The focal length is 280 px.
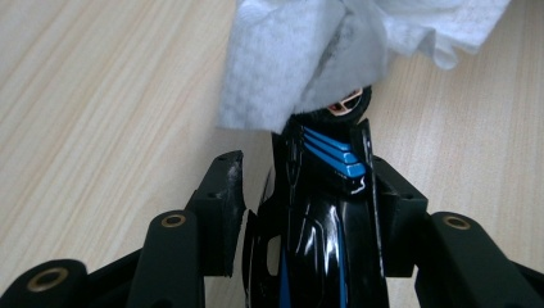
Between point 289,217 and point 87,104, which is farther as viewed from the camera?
point 87,104

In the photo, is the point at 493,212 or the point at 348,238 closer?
the point at 348,238

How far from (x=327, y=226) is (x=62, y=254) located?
129mm

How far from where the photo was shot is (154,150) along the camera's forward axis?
0.464 feet

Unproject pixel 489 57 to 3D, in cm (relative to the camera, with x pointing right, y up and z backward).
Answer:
(11.5, 5.1, -14.5)

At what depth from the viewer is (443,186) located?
127mm

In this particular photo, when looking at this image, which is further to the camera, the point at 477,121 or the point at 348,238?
the point at 477,121

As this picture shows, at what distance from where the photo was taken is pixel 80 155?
14.3cm

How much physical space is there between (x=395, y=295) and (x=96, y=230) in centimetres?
13.4

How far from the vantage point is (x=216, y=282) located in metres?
0.113

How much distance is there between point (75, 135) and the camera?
0.147m

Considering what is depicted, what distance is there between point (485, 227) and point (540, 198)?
1.14 inches

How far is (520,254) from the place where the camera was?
0.117 m

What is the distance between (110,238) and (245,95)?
10.7 cm

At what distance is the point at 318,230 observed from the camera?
0.072 m

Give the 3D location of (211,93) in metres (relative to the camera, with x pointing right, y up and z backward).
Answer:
(-0.032, 0.032, -0.149)

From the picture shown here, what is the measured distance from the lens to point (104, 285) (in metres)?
0.059

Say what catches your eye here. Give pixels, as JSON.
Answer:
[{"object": "wipe", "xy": [302, 58]}]
